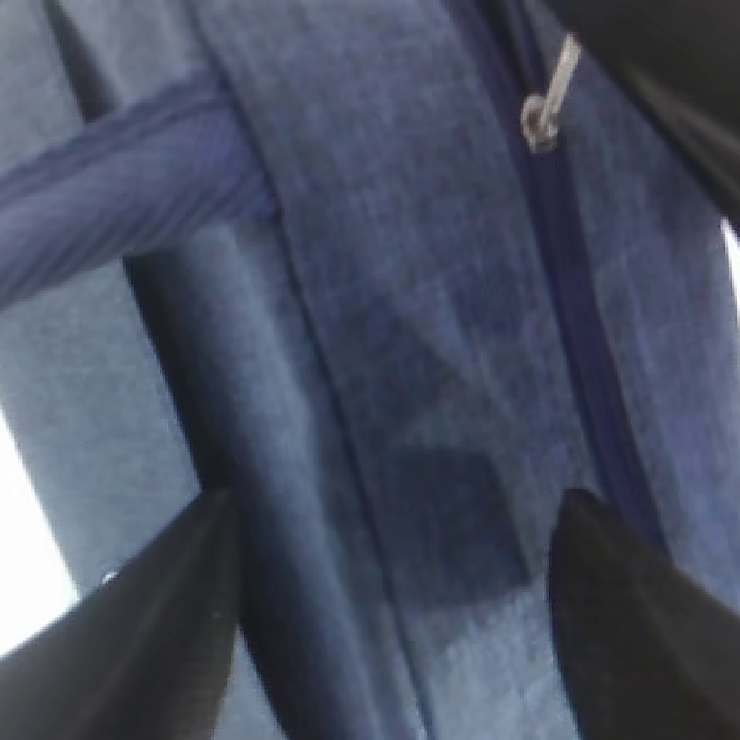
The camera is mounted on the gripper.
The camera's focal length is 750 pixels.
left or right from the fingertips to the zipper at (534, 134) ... right
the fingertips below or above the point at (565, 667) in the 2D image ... above
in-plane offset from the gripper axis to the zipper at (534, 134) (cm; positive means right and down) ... 1.8, -6.3
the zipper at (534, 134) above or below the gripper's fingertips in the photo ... above
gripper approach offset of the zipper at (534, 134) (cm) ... 0.7
